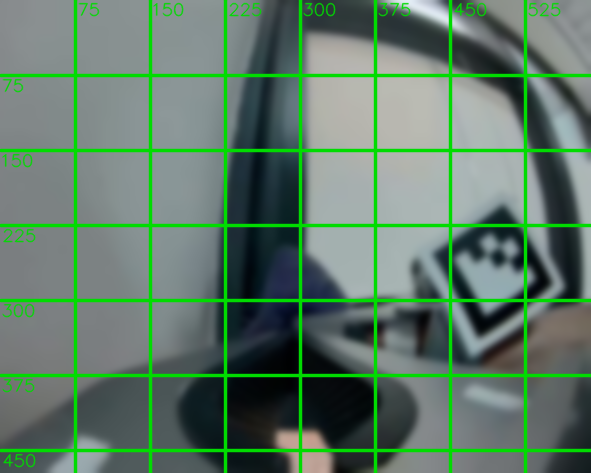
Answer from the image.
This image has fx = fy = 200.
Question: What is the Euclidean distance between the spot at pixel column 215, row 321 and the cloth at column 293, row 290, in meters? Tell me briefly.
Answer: About 0.114 meters, straight-line.

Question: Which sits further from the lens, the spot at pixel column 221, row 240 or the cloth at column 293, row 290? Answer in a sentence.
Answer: It's the spot at pixel column 221, row 240.

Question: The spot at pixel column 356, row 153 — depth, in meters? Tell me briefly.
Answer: Depth: 0.344 meters.

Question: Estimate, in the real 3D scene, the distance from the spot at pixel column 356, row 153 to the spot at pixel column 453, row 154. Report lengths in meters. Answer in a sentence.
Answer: They're about 0.247 meters apart.

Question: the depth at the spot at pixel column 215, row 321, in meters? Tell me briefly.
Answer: Roughly 0.203 meters from the viewpoint.

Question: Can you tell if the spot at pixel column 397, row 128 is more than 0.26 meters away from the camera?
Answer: Yes

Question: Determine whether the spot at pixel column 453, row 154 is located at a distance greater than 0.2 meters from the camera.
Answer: Yes

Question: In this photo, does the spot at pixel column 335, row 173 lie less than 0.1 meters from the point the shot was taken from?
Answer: No

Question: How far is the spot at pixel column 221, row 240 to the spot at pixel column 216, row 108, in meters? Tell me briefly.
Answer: About 0.149 meters apart.

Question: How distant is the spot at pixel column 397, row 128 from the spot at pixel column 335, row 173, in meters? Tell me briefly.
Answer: Estimated: 0.187 meters.

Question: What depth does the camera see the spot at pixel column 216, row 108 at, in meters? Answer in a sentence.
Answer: It's roughly 0.185 meters from the lens.

